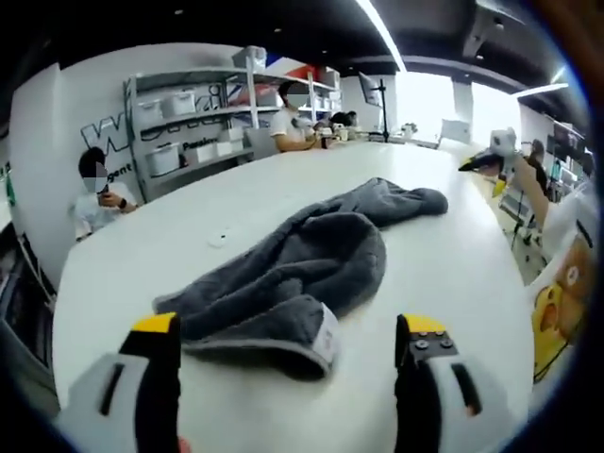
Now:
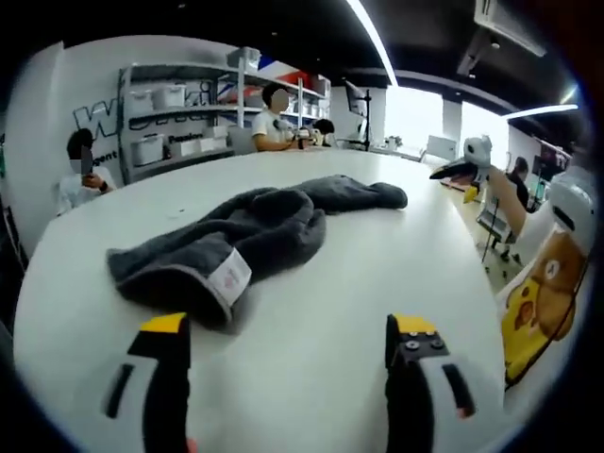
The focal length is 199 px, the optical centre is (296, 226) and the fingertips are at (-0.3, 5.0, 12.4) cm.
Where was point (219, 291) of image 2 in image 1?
[322, 355]
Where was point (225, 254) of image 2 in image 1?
[317, 314]
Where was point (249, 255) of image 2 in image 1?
[329, 300]
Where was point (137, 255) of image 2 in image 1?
[191, 304]
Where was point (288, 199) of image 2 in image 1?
[350, 226]
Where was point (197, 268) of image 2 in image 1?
[300, 341]
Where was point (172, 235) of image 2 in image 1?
[224, 275]
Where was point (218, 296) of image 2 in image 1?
[320, 360]
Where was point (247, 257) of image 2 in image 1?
[327, 302]
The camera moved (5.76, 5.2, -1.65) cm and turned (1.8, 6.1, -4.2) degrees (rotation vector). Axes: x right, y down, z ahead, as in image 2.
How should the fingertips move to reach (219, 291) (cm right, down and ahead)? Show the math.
Same point in image 1: (322, 355)
Lens distortion: too large to triangulate
Depth ≈ 14.0 cm
Right of the camera ≈ -5.9 cm
Down from the camera ≈ 5.0 cm
From the fingertips = (right, down, depth) - fingertips = (-5.9, 5.0, 14.0) - (-0.3, 5.0, 12.4) = (-5.6, 0.0, 1.6) cm
If I closed now, would that point be between the fingertips? no
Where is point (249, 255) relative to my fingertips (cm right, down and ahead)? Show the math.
Same point in image 1: (329, 300)
Lens distortion: small
With the camera's turn undone = (329, 300) rotated by (-1.8, -6.1, 4.2) degrees = (302, 308)
Parallax in x = 302 - 249 = 53 px
Pixels from centre = 302 - 296 = 6 px
Depth = (focal length × move right - pixels from centre × move ahead) / parallax = (199 × 5.76 - 6 × (-1.65)) / 53 = (1146.24 - (-9.9)) / 53 = 1156.14 / 53 = 21.8 cm
Right of the camera = (x - centre x) × depth / focal length = (249 - 296) × 21.8 / 199 = -5.1 cm
Down from the camera = (y - centre y) × depth / focal length = (255 - 226) × 21.8 / 199 = 3.2 cm
From the fingertips = (right, down, depth) - fingertips = (-5.1, 3.2, 21.8) - (-0.3, 5.0, 12.4) = (-4.8, -1.8, 9.4) cm
If I closed now, would that point be between the fingertips? no
